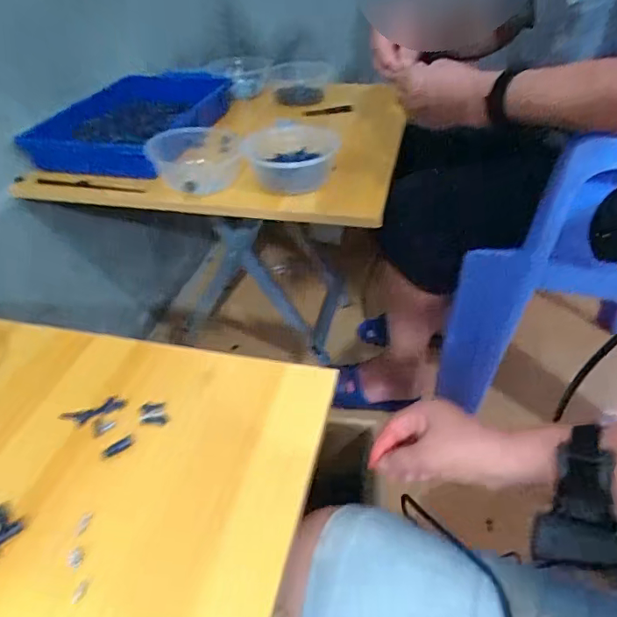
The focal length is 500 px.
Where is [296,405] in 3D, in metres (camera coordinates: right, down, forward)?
(-0.010, 0.080, 0.412)

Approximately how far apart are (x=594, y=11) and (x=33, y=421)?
0.68 meters

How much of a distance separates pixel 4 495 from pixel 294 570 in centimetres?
21.6

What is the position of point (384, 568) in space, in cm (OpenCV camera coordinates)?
(5.4, 18.5, 35.5)

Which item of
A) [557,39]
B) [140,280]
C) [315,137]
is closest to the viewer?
[557,39]

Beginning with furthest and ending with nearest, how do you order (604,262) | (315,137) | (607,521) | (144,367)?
(315,137) → (604,262) → (144,367) → (607,521)

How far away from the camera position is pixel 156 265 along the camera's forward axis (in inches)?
41.91

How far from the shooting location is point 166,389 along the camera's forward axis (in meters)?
0.43

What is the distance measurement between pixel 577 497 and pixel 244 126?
68.1 centimetres

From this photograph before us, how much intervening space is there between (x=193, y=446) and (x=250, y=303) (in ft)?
2.52

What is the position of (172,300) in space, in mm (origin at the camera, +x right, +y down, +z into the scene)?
(-308, -19, 1127)

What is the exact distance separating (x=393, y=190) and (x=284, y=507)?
49.6cm

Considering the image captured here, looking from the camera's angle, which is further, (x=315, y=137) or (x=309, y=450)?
(x=315, y=137)

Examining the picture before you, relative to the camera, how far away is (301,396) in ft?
1.37

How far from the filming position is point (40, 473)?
1.212ft

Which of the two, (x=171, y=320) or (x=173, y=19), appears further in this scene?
(x=171, y=320)

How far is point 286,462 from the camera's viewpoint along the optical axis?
390 mm

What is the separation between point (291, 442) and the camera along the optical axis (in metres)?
0.40

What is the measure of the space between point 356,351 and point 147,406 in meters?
0.70

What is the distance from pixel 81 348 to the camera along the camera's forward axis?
0.46m

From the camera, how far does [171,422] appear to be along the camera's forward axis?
1.327 ft

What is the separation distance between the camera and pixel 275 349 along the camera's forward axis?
109.9 centimetres

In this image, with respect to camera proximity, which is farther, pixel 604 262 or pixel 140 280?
pixel 140 280
